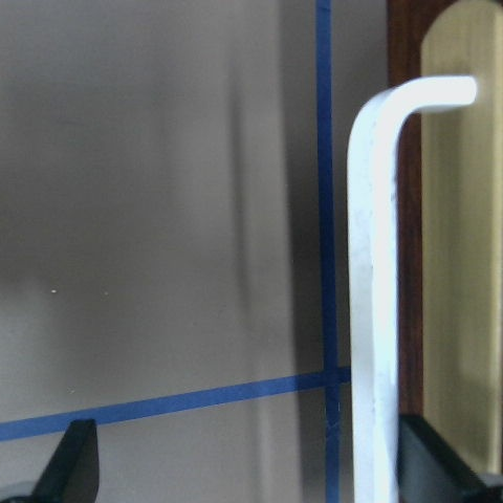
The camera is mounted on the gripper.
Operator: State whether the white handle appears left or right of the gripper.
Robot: right
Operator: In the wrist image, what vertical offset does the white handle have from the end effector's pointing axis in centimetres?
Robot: up by 9.1 cm
